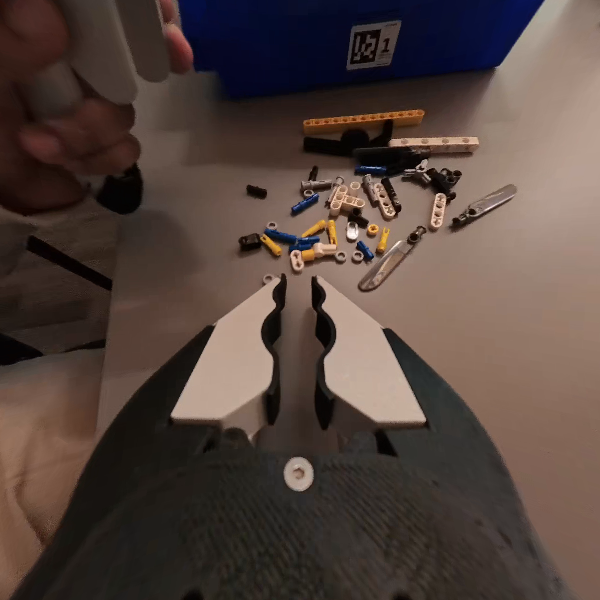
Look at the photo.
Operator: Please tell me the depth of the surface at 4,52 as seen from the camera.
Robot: 8.8 cm.
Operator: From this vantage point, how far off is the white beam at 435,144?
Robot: 20.2 cm.
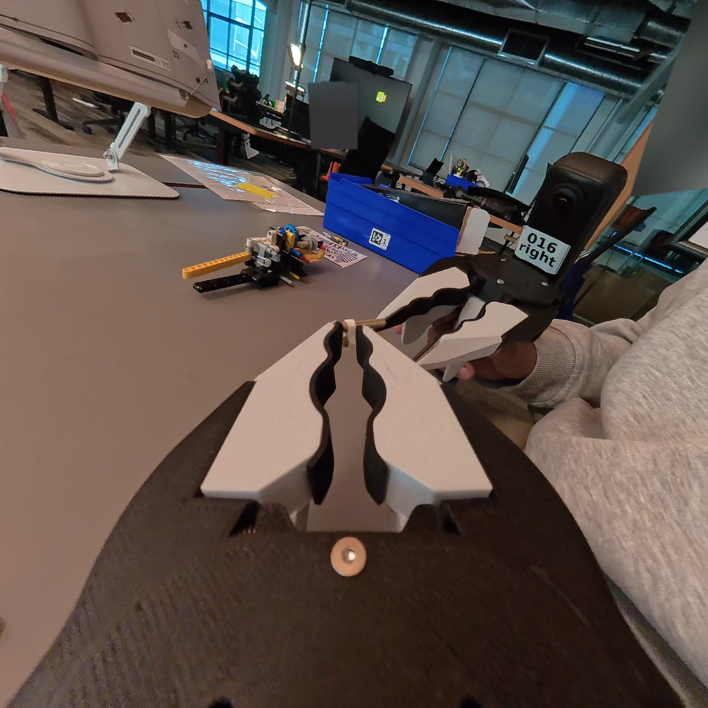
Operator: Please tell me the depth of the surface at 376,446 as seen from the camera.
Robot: 7.5 cm.
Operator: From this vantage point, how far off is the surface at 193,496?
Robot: 6.3 cm.
